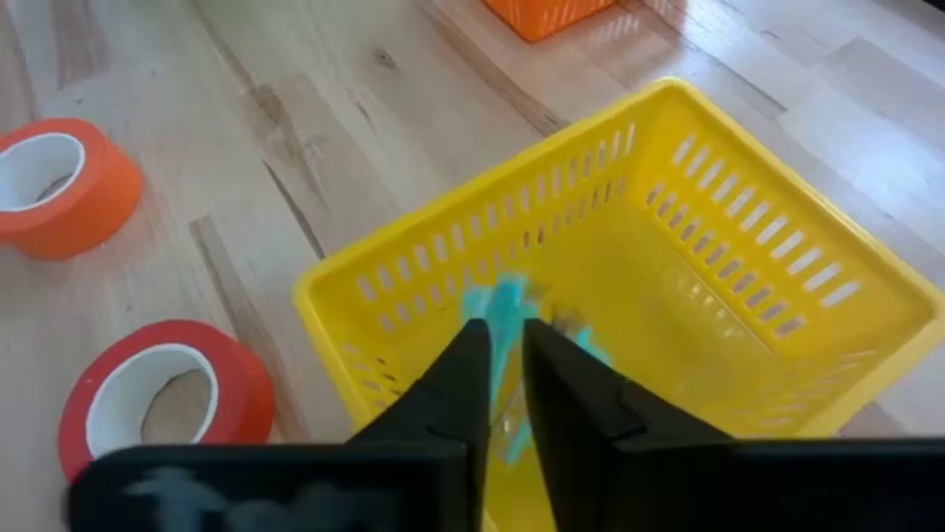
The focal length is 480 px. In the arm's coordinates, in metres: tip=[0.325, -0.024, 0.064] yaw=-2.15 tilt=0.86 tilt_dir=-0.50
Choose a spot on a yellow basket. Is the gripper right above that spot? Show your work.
Yellow basket: pixel (759, 312)
Where the gripper would land: (517, 409)
Error right in the image ≈ 0.094 m
Error up in the image ≈ 0.036 m
Image right, in the arm's axes = (cos(yaw), sin(yaw)) = (cos(-2.15), sin(-2.15)) = (-0.547, -0.837)
Image up, in the arm's axes = (-sin(yaw), cos(yaw)) = (0.837, -0.547)
Move = error right · image right + error up · image up = 0.094 · (-0.547, -0.837) + 0.036 · (0.837, -0.547) = (-0.021, -0.098) m
Target = tip + move = (0.325, -0.024) + (-0.021, -0.098) = (0.304, -0.122) m
Length of the move = √((-0.021)² + (-0.098)²) = 0.100 m
Lined up (within 0.02 m)? 0.100 ≥ 0.02, so no
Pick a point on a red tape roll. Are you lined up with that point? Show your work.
Red tape roll: pixel (179, 346)
Where the gripper would land: (517, 409)
Error right in the image ≈ -0.118 m
Error up in the image ≈ 0.020 m
Image right, in the arm's axes = (cos(yaw), sin(yaw)) = (cos(-2.15), sin(-2.15)) = (-0.547, -0.837)
Image up, in the arm's axes = (-sin(yaw), cos(yaw)) = (0.837, -0.547)
Move = error right · image right + error up · image up = -0.118 · (-0.547, -0.837) + 0.020 · (0.837, -0.547) = (0.081, 0.088) m
Target = tip + move = (0.325, -0.024) + (0.081, 0.088) = (0.406, 0.064) m
Length of the move = √(0.081² + 0.088²) = 0.120 m
Lined up (within 0.02 m)? 0.120 ≥ 0.02, so no
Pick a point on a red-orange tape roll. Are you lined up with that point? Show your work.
Red-orange tape roll: pixel (93, 189)
Where the gripper would land: (517, 409)
Error right in the image ≈ -0.178 m
Error up in the image ≈ 0.091 m
Image right, in the arm's axes = (cos(yaw), sin(yaw)) = (cos(-2.15), sin(-2.15)) = (-0.547, -0.837)
Image up, in the arm's axes = (-sin(yaw), cos(yaw)) = (0.837, -0.547)
Move = error right · image right + error up · image up = -0.178 · (-0.547, -0.837) + 0.091 · (0.837, -0.547) = (0.174, 0.099) m
Target = tip + move = (0.325, -0.024) + (0.174, 0.099) = (0.499, 0.075) m
Length of the move = √(0.174² + 0.099²) = 0.200 m
Lined up (within 0.02 m)? 0.200 ≥ 0.02, so no
